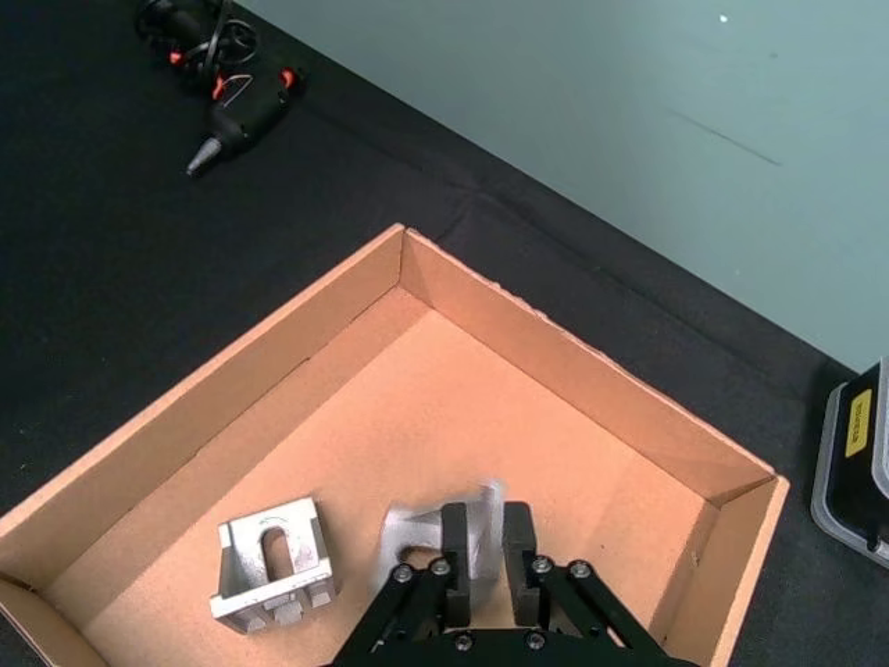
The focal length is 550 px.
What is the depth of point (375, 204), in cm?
32.6
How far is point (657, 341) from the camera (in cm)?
29.8
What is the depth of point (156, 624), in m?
0.185
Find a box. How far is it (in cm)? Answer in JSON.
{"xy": [406, 382], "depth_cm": 25.6}
